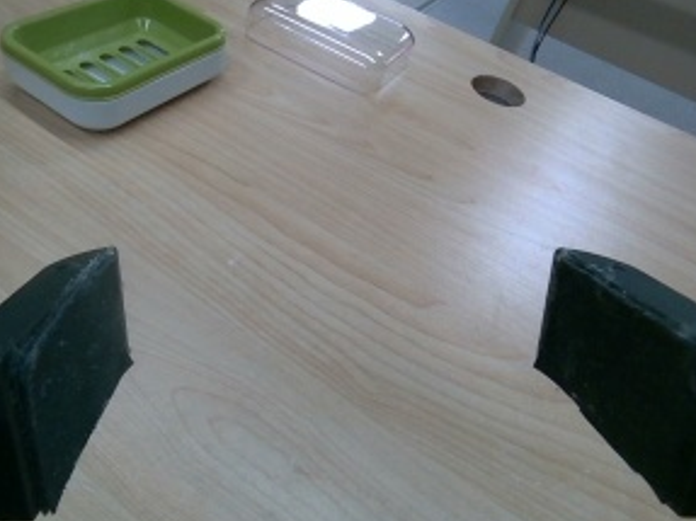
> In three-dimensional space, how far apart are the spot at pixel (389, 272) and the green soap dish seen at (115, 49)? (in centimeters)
25.2
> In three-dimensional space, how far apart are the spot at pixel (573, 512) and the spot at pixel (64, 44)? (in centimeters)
39.6
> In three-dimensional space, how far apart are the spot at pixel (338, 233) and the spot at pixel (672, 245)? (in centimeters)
23.7
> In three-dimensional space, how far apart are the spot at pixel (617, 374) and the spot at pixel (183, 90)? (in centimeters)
32.8
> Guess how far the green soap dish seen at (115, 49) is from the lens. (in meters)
0.359
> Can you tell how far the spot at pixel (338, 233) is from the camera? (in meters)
0.306
